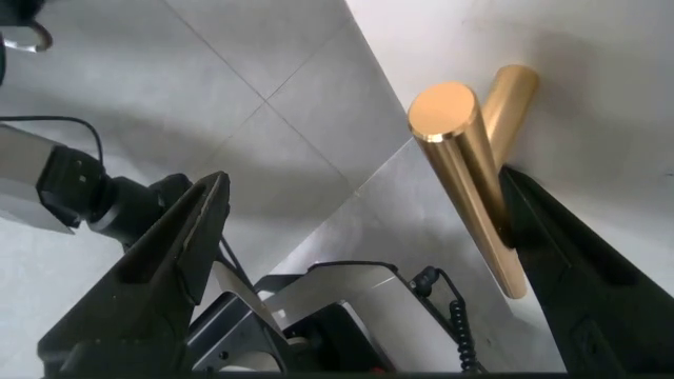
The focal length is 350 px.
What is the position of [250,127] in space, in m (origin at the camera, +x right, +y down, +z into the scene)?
(-0.158, -0.110, 0.641)

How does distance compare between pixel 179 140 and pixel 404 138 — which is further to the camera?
pixel 404 138

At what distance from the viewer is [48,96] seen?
0.483m

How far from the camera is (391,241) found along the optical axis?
81.0 cm

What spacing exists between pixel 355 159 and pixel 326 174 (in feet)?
0.247

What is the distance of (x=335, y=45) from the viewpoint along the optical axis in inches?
23.01

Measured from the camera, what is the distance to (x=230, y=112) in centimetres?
60.4

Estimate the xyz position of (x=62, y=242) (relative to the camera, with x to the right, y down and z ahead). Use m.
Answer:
(-0.499, 0.102, 0.627)

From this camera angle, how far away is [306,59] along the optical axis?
0.585 metres

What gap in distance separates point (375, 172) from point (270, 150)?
11.49 inches

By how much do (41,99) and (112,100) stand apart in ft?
0.275

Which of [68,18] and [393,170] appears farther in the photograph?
[393,170]

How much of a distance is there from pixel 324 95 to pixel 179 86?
252 mm

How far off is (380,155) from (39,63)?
63.6cm

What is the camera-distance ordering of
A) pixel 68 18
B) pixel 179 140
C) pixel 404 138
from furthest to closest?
pixel 404 138 > pixel 179 140 > pixel 68 18

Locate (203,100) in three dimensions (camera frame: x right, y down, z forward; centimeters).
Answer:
(-21.8, -14.3, 57.1)

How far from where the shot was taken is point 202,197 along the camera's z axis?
0.104m

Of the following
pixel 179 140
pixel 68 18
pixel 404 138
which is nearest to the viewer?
pixel 68 18

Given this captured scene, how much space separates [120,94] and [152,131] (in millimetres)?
75

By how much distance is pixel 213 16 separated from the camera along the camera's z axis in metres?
0.491

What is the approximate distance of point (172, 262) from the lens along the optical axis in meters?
0.082

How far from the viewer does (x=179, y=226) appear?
9.2cm

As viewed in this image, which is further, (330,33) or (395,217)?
(395,217)
